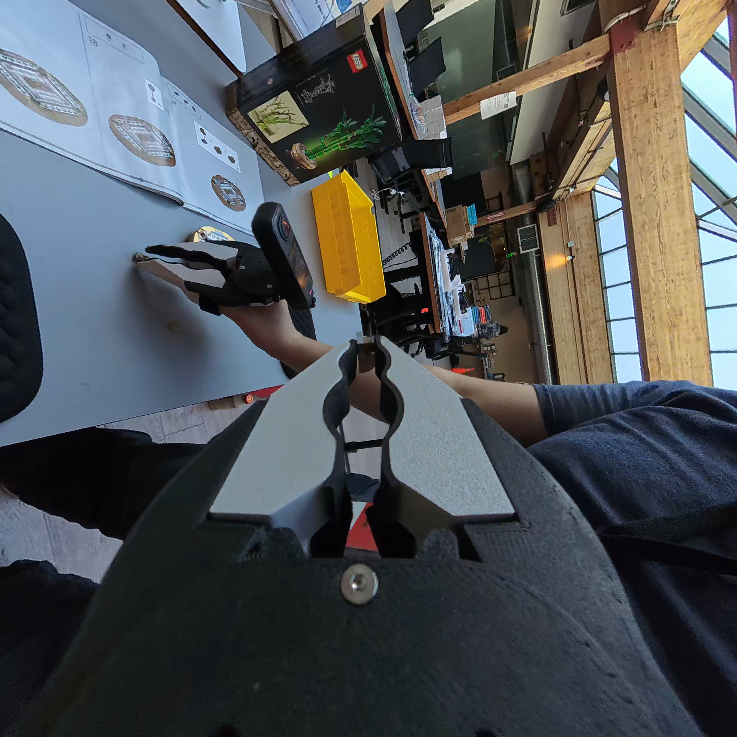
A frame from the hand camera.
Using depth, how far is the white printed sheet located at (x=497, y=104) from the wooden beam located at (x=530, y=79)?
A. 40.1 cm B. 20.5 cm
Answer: A
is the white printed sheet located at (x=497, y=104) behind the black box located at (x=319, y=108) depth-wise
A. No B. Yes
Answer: B
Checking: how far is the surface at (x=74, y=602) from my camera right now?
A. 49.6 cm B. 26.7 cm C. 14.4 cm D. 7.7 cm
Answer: A
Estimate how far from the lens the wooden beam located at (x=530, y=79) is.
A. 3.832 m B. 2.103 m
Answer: A
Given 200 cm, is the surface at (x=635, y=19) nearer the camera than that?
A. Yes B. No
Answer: B
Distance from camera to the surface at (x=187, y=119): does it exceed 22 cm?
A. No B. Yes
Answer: B
